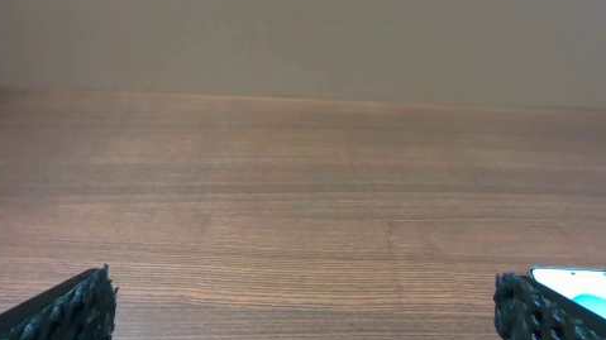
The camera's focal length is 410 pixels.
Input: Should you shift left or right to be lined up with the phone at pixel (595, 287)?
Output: right
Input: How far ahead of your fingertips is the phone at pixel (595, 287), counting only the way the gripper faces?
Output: about 16.6 cm
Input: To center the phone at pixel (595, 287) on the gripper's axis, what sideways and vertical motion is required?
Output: right: 22.0 cm, down: 16.5 cm
